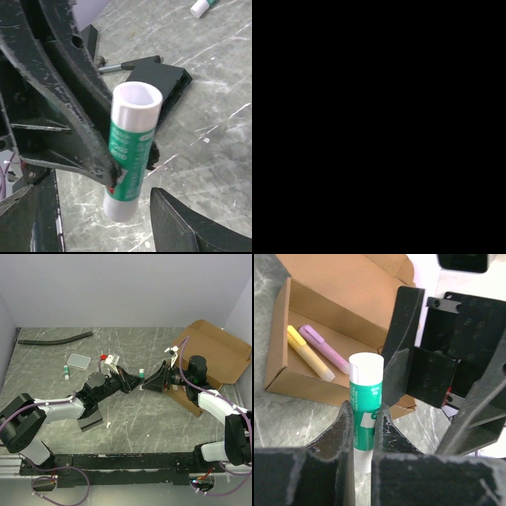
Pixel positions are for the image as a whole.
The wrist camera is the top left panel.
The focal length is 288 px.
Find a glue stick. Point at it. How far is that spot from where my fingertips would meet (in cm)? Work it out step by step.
Where the fingertips would meet: at (93, 193), depth ~ 14.9 cm
Glue stick: at (129, 158), depth ~ 12.6 cm
Ahead = object depth - fingertip depth = 12.6 - 14.9 = -2.3 cm
Right of the fingertips ~ 1.7 cm
Down from the fingertips ~ -1.8 cm
Total distance = sqrt(ahead**2 + right**2 + down**2) = sqrt((-2.3)**2 + 1.7**2 + (-1.8)**2) = 3.4 cm
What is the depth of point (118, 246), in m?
0.365
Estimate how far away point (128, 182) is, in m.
0.135
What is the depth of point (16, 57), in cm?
14.2
